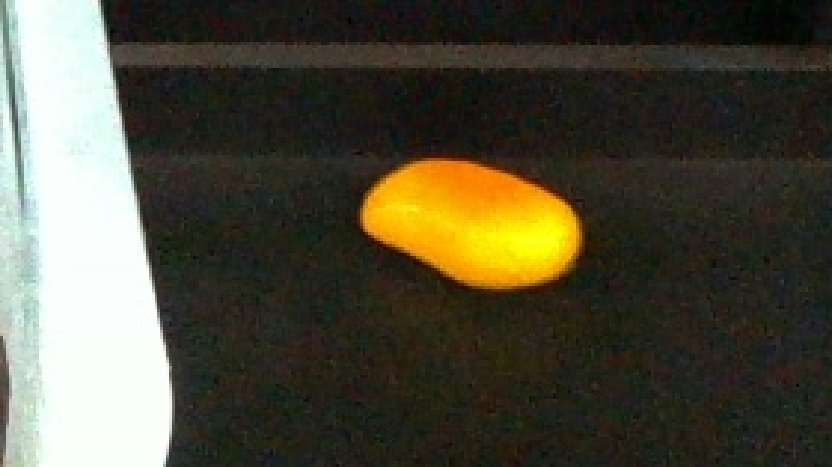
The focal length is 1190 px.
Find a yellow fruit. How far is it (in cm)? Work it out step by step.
Location: (485, 224)
Edge pixels: (388, 179), (568, 269)
Span in pixels = sqrt((568 - 388)**2 + (269 - 179)**2) = 201 px
Real span ~ 11.0 cm
Depth = focal length * real span / span in pixels = 1190 * 11.0 / 201 = 65.1 cm
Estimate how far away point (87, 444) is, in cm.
17.3
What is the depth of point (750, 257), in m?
0.677
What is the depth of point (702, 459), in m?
0.563
